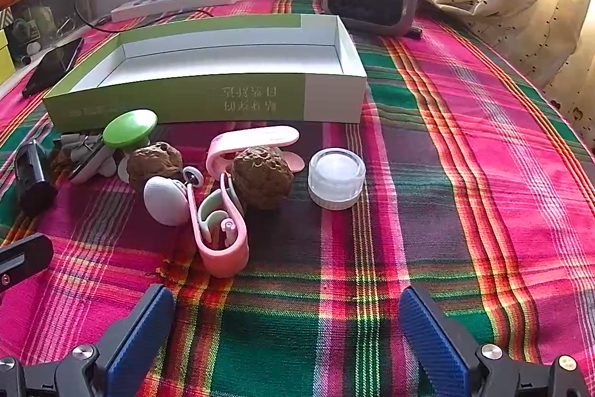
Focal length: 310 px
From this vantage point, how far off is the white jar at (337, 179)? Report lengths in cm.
14.0 cm
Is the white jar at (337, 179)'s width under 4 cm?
yes
